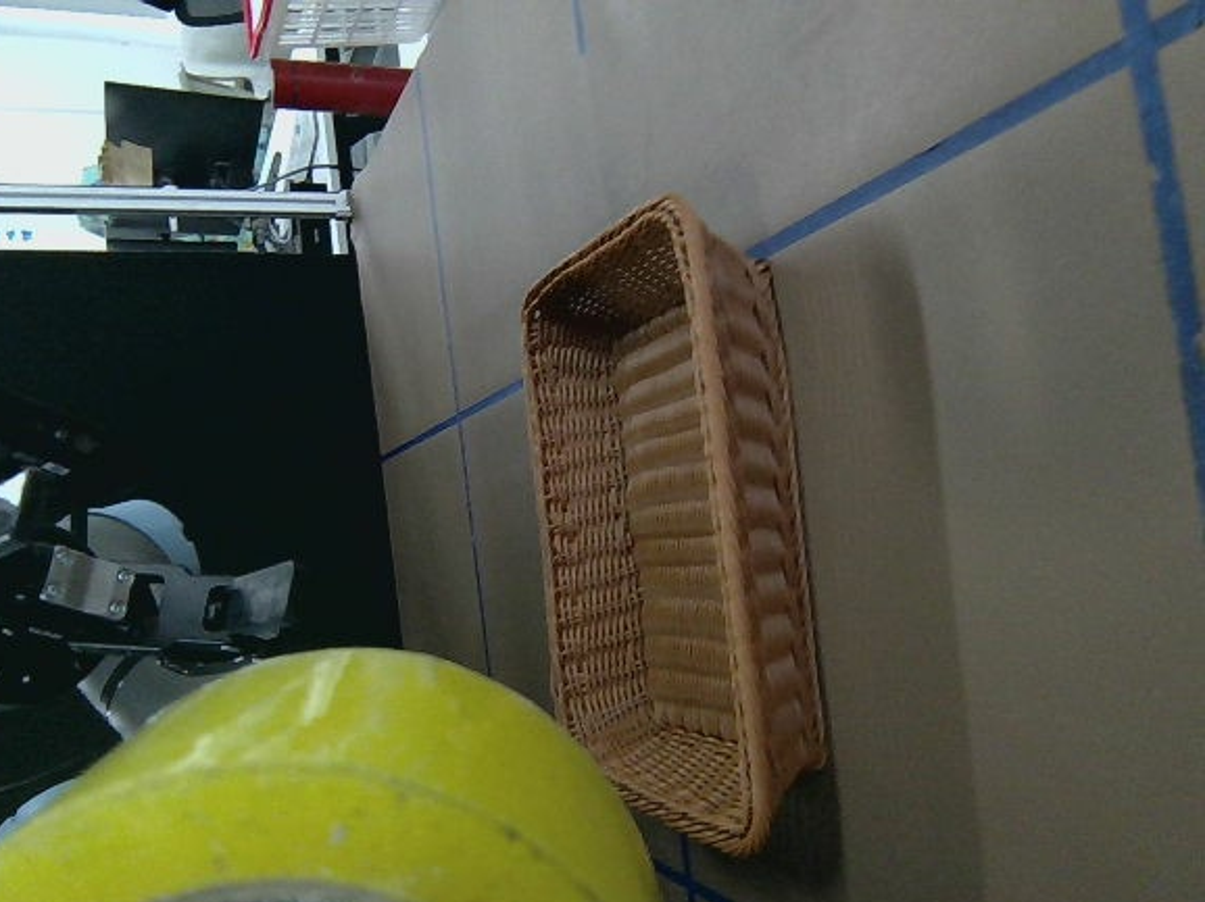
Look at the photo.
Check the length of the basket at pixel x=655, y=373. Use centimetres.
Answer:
34.7
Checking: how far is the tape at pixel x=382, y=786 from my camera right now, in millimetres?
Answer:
99
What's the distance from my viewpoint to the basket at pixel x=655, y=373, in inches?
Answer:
25.0
